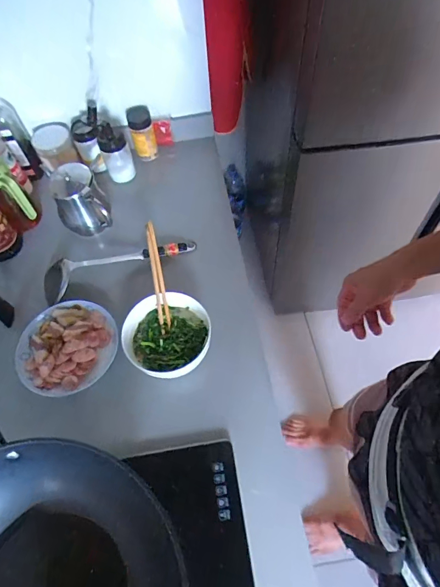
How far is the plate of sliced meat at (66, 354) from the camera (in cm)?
67.2
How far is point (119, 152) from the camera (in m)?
0.824
